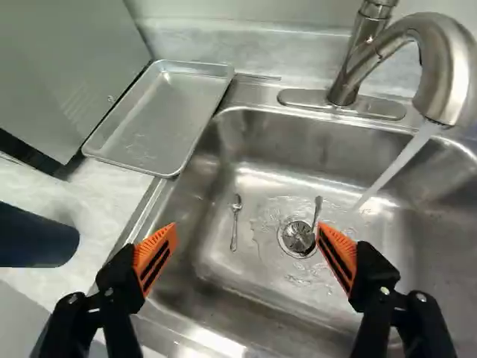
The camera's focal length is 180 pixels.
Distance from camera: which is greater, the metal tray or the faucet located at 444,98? the metal tray
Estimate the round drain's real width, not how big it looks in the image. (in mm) 94 mm
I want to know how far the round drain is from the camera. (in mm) 480 mm
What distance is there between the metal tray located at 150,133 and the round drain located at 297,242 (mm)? 451 mm
